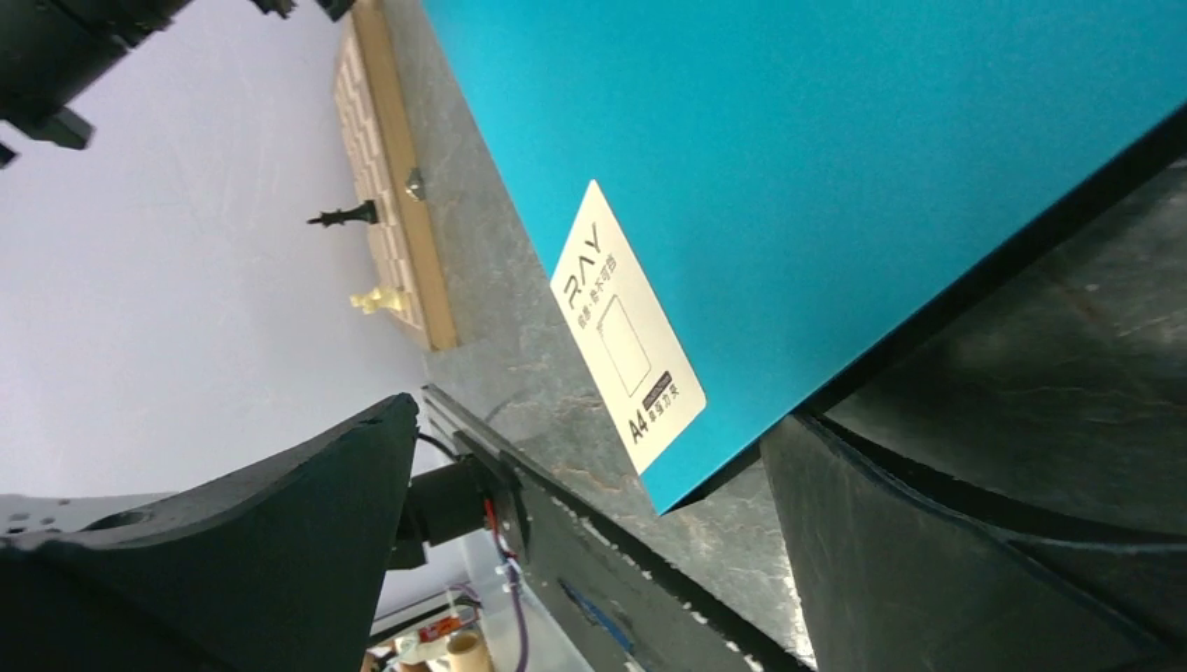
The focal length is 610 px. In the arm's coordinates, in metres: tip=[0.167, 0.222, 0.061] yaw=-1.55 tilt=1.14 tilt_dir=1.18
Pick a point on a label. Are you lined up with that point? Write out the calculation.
Label: at (644, 378)
Spot straight below the gripper: (694, 375)
Error right in the picture ≈ -0.021 m
Error up in the picture ≈ -0.013 m
Picture right, in the arm's axes = (cos(yaw), sin(yaw)) = (cos(-1.55), sin(-1.55)) = (0.021, -1.000)
Picture up, in the arm's axes = (-sin(yaw), cos(yaw)) = (1.000, 0.021)
Move = error right × picture right + error up × picture up = -0.021 × (0.021, -1.000) + (-0.013) × (1.000, 0.021) = (-0.013, 0.021) m
Target = tip + move = (0.167, 0.222) + (-0.013, 0.021) = (0.154, 0.243) m
Length of the move = √((-0.013)² + 0.021²) = 0.025 m
Lined up (within 0.02 m)? 0.025 ≥ 0.02, so no
